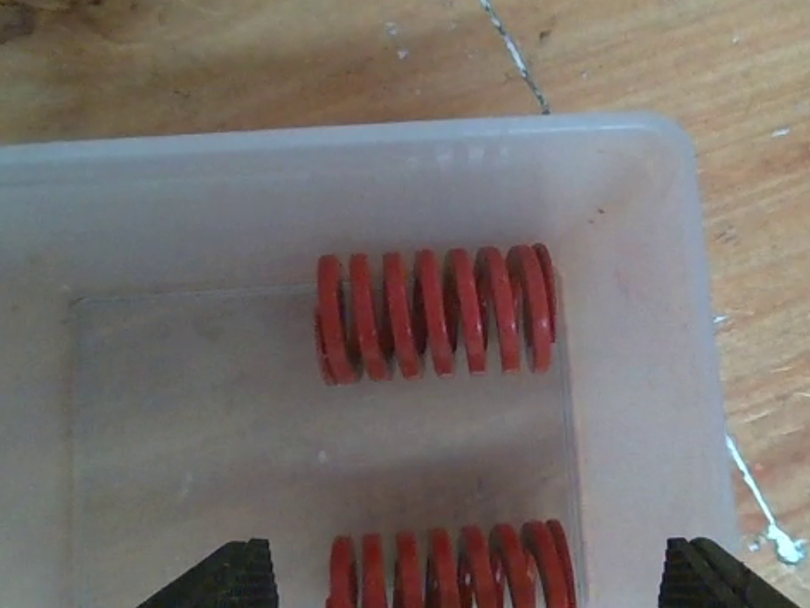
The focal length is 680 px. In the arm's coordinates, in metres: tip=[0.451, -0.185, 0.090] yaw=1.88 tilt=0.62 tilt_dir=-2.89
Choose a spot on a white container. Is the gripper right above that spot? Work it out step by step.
White container: pixel (118, 410)
Spot straight below the gripper: (460, 529)
Offset right in the image ≈ -0.087 m
Offset up in the image ≈ 0.028 m
Image right, in the arm's axes = (cos(yaw), sin(yaw)) = (cos(1.88), sin(1.88)) = (-0.304, 0.953)
Image up, in the arm's axes = (-sin(yaw), cos(yaw)) = (-0.953, -0.304)
Move = offset right × image right + offset up × image up = -0.087 × (-0.304, 0.953) + 0.028 × (-0.953, -0.304) = (0.000, -0.091) m
Target = tip + move = (0.451, -0.185) + (0.000, -0.091) = (0.451, -0.276) m
Length of the move = √(0.000² + (-0.091)²) = 0.091 m
Lined up (within 0.02 m)? 0.091 ≥ 0.02, so no
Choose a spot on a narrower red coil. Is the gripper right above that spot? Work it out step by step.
Narrower red coil: pixel (467, 576)
Spot straight below the gripper: (460, 529)
Offset right in the image ≈ 0.000 m
Offset up in the image ≈ -0.009 m
Image right, in the arm's axes = (cos(yaw), sin(yaw)) = (cos(1.88), sin(1.88)) = (-0.304, 0.953)
Image up, in the arm's axes = (-sin(yaw), cos(yaw)) = (-0.953, -0.304)
Move = offset right × image right + offset up × image up = 0.000 × (-0.304, 0.953) + (-0.009) × (-0.953, -0.304) = (0.009, 0.003) m
Target = tip + move = (0.451, -0.185) + (0.009, 0.003) = (0.460, -0.182) m
Length of the move = √(0.009² + 0.003²) = 0.009 m
Lined up (within 0.02 m)? 0.009 < 0.02, so yes
